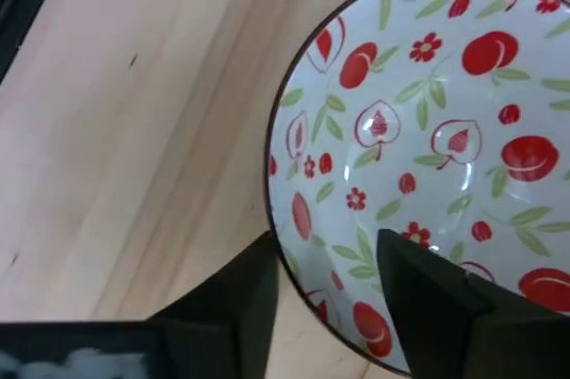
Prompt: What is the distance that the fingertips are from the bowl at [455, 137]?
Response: Approx. 7.6cm.

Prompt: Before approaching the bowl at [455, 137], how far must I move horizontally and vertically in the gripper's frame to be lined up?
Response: Right: 5.3cm and up: 2.5cm.

